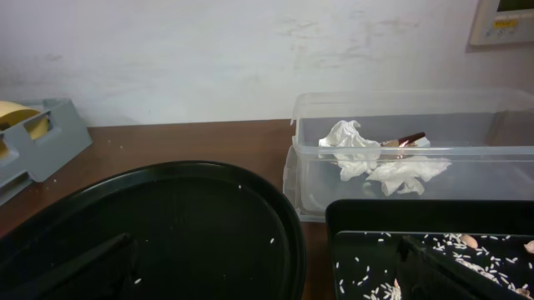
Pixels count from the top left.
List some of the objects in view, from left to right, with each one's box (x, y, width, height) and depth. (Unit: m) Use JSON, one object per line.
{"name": "black round tray", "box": [0, 161, 305, 139], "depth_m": 0.337}
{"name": "clear plastic container", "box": [284, 89, 250, 131], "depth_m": 0.425}
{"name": "crumpled white tissue", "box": [319, 120, 61, 61], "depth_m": 0.407}
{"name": "black rectangular tray", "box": [325, 200, 209, 100], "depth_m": 0.309}
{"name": "crumpled white tissue", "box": [366, 156, 85, 40], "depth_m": 0.288}
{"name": "garlic clove", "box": [461, 234, 17, 15], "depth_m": 0.290}
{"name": "white wall control panel", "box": [470, 0, 64, 45], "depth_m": 0.488}

